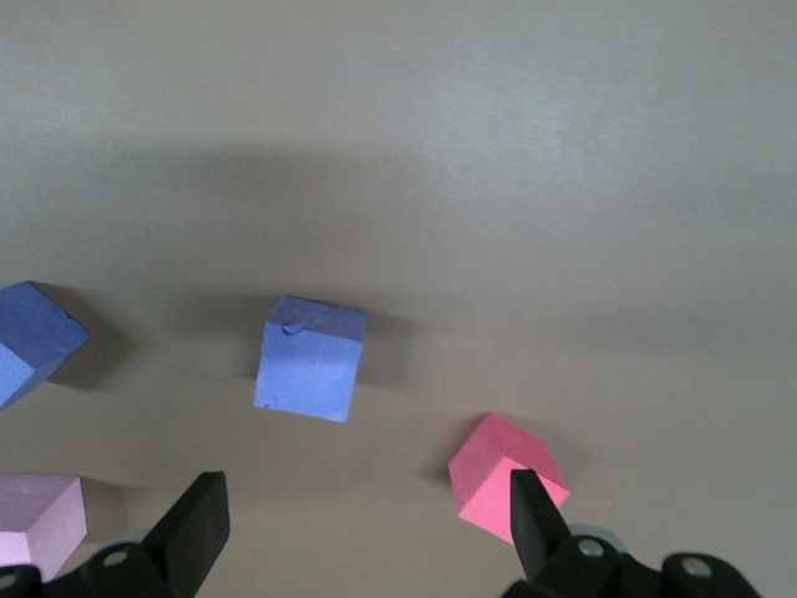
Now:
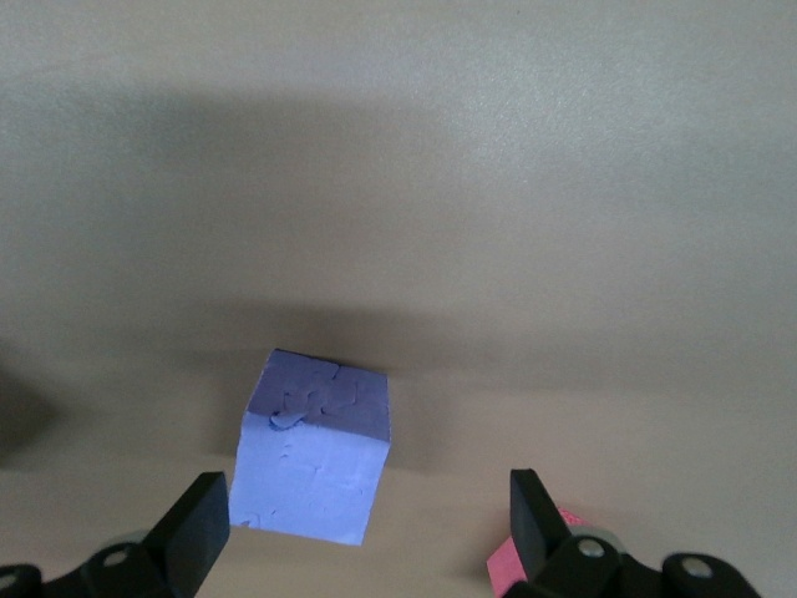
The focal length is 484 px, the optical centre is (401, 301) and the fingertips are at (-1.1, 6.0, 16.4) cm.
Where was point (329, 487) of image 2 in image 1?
[323, 377]
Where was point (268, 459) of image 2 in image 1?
[281, 356]
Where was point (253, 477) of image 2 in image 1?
[271, 370]
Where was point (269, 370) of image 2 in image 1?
[281, 305]
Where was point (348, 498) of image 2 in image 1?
[335, 386]
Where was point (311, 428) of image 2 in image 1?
[310, 333]
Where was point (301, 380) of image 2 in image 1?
[304, 311]
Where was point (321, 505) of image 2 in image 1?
[318, 391]
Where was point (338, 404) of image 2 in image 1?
[329, 323]
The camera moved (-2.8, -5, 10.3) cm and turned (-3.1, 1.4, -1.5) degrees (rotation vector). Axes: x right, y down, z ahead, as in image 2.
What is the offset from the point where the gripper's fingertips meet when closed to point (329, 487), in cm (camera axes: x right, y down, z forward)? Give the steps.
Match in image 1: (323, 377)
Lens distortion: small
Without the rotation = (323, 377) rotated by (3.1, -1.4, 1.5) degrees = (310, 348)
Shift in y = 348 − 487 = -139 px
Pixels from centre = 348 − 301 = 47 px
Depth = (focal length × move down − pixels from centre × move ahead) ÷ shift = (484 × (-5) − 47 × 10.3) ÷ (-139) = (-2420 − 484.1) ÷ (-139) = -2904.1 ÷ (-139) = 20.9 cm
Right of the camera = (x − centre x) × depth ÷ focal length = (329 − 401) × 20.9 ÷ 484 = -3.1 cm
Down from the camera = (y − centre y) × depth ÷ focal length = (487 − 301) × 20.9 ÷ 484 = 8.0 cm
From the fingertips = (right, down, depth) − fingertips = (-3.1, 8.0, 20.9) − (-1.1, 6.0, 16.4) = (-2.0, 2.0, 4.5) cm
Between the fingers? no
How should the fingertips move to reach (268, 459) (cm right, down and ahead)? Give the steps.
Match in image 1: (281, 356)
Lens distortion: small
Without the rotation = (281, 356) rotated by (3.1, -1.4, 1.5) degrees = (268, 327)
Shift in y = 327 − 459 = -132 px
Pixels from centre = 327 − 301 = 26 px
Depth = (focal length × move down − pixels from centre × move ahead) ÷ shift = (484 × (-5) − 26 × 10.3) ÷ (-132) = (-2420 − 267.8) ÷ (-132) = -2687.8 ÷ (-132) = 20.4 cm
Right of the camera = (x − centre x) × depth ÷ focal length = (268 − 401) × 20.4 ÷ 484 = -5.6 cm
Down from the camera = (y − centre y) × depth ÷ focal length = (459 − 301) × 20.4 ÷ 484 = 6.7 cm
From the fingertips = (right, down, depth) − fingertips = (-5.6, 6.7, 20.4) − (-1.1, 6.0, 16.4) = (-4.5, 0.7, 4.0) cm
Between the fingers? no
